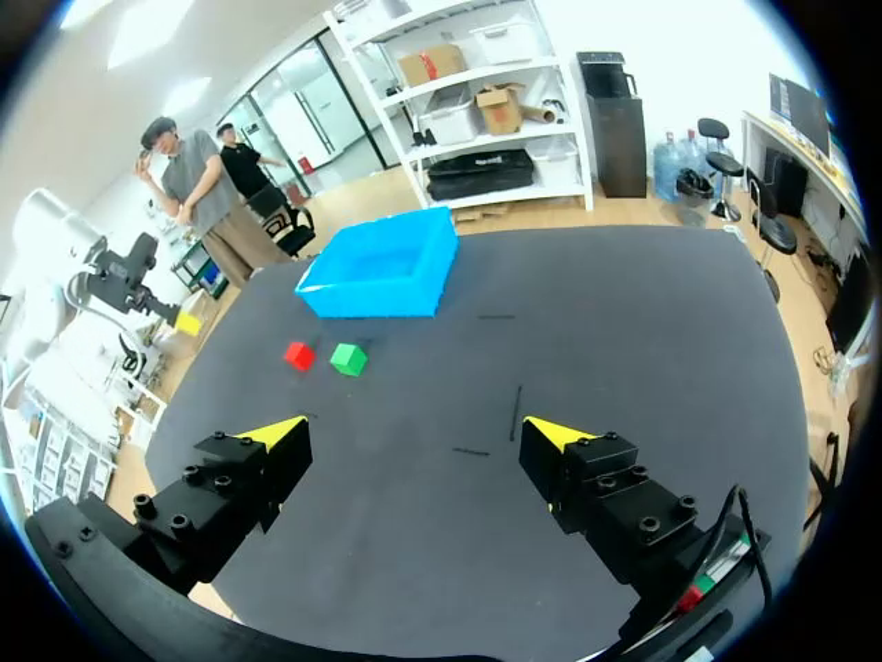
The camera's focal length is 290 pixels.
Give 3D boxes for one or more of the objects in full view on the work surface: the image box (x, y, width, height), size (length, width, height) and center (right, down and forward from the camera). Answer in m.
green cube: [331, 343, 37, 34], [0.038, 0.034, 0.027], [-0.116, 0.042, 0.364] m

